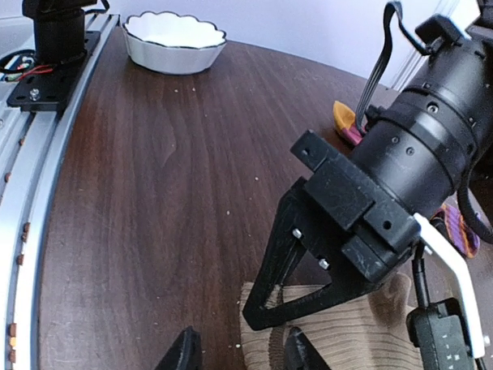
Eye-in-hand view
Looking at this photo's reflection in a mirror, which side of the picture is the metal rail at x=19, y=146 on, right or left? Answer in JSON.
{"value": "right"}
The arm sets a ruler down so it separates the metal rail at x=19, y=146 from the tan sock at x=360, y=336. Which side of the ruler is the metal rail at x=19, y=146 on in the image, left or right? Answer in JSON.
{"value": "left"}
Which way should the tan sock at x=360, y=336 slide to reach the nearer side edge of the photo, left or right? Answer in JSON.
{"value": "right"}
